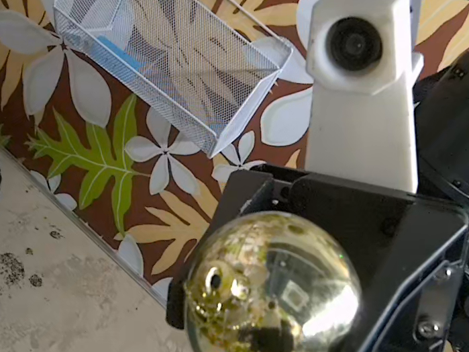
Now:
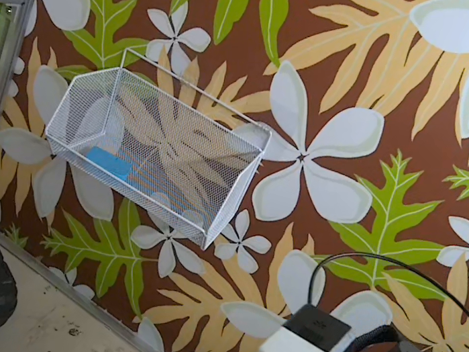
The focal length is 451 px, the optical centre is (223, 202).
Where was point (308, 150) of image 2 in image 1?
hidden
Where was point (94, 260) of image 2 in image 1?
[81, 169]
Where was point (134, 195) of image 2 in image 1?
[144, 89]
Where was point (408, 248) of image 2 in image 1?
hidden
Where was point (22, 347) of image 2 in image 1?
[0, 239]
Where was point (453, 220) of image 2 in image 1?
hidden
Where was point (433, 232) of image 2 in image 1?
hidden
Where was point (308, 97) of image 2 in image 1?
hidden
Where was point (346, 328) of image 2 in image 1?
moved
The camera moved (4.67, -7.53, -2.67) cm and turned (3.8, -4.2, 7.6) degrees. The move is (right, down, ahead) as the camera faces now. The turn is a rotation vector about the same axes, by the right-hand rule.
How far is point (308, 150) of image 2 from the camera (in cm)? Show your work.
Same point in image 1: hidden, so can't triangulate
Estimated depth ≈ 64.4 cm
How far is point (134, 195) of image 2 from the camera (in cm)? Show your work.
Same point in image 1: (144, 89)
Lens distortion: small, but non-square pixels can throw off triangulation
Estimated depth ≈ 60.6 cm
